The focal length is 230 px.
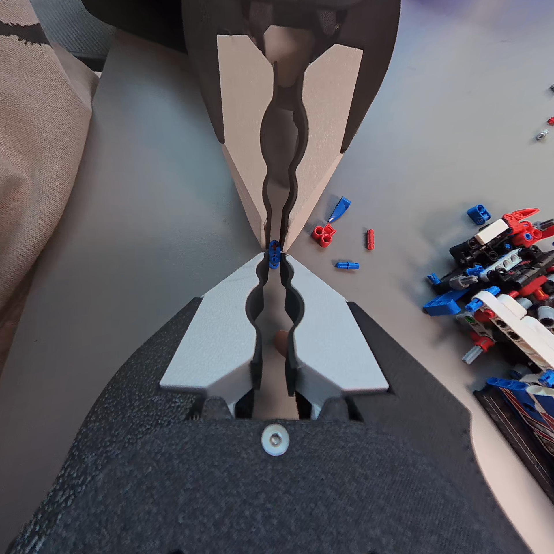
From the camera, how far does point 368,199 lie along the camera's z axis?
0.608 feet

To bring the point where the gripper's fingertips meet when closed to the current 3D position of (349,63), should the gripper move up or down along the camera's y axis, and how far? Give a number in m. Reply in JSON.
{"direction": "up", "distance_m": 0.082}

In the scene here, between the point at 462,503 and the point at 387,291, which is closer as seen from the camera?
the point at 462,503

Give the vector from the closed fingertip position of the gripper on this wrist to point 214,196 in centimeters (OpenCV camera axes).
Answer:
(-4.7, -4.6, 2.1)

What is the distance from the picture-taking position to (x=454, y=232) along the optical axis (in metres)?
0.186

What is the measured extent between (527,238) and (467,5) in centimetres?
27.7

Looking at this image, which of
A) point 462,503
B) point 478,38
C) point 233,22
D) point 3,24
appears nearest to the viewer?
point 462,503

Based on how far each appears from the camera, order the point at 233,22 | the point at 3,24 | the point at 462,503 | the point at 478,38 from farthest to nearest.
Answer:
1. the point at 478,38
2. the point at 3,24
3. the point at 233,22
4. the point at 462,503

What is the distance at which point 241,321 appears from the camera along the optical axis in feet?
0.277

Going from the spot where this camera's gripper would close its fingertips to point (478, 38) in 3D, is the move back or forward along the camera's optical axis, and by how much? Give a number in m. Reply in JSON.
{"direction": "forward", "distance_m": 0.086}

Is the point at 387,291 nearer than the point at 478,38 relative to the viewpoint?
Yes

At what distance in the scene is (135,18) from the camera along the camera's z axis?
190 mm

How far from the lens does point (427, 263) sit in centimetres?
17.8

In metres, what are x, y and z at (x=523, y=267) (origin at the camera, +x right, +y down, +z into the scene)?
(0.161, -0.006, 0.152)

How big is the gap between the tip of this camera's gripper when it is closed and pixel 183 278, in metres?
0.065

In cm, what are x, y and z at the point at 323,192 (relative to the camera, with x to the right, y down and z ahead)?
(3.7, -6.6, 18.3)

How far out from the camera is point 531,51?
0.242 m

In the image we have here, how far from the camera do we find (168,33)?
7.54 inches

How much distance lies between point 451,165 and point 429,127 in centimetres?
4.1

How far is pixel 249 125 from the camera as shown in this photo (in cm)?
11.4

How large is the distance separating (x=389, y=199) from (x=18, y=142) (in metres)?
0.248

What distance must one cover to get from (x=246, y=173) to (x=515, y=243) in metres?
0.197

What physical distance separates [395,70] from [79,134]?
0.272 metres

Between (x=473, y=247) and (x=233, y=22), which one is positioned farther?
(x=473, y=247)

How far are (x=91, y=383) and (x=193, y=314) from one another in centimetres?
10.7

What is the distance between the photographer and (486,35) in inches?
9.45

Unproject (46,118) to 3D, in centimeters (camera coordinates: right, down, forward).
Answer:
(-14.3, -9.8, 14.4)
